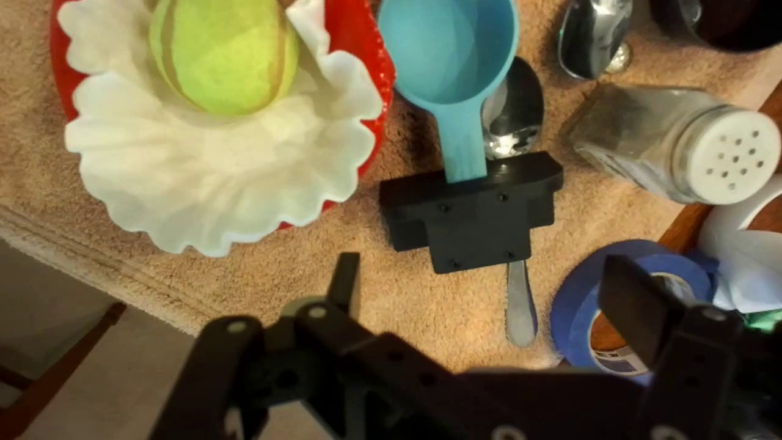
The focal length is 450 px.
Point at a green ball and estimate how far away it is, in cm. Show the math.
Pixel: (223, 41)
Edges: (154, 57), (298, 57)
Size in the image = 298 - 154 = 144 px
True size ≈ 5.9 cm
Depth = focal length · true size / size in the image = 450 · 5.9 / 144 = 18.4 cm
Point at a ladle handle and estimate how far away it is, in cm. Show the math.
Pixel: (460, 127)
Edges: (456, 106), (469, 180)
Size in the image = √((469 - 456)² + (180 - 106)²) = 75 px
True size ≈ 4.0 cm
Depth = focal length · true size / size in the image = 450 · 4.0 / 75 = 24.0 cm
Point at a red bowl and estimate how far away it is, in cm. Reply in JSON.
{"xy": [351, 25], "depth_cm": 19.6}
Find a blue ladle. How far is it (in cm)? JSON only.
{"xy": [452, 37], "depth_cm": 23.4}
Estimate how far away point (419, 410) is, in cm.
7.7
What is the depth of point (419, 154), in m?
0.27
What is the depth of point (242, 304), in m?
0.29
